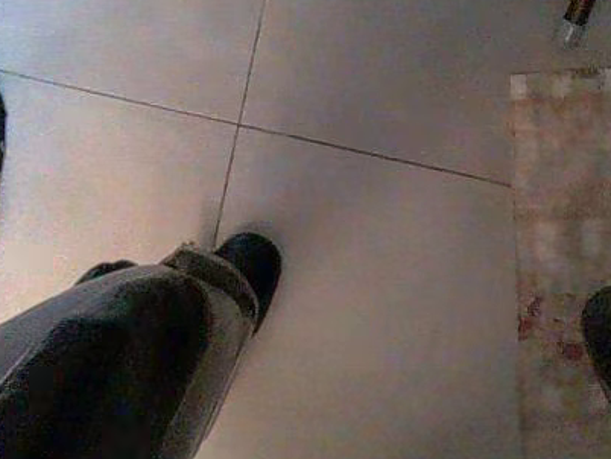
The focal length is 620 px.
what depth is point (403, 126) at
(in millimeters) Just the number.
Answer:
613
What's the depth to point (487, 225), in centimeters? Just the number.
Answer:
62.2
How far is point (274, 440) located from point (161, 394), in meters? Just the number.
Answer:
0.580
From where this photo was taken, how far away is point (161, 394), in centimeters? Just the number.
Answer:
8.6
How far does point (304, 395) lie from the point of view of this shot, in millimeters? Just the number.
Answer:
630
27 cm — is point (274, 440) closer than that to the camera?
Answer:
no
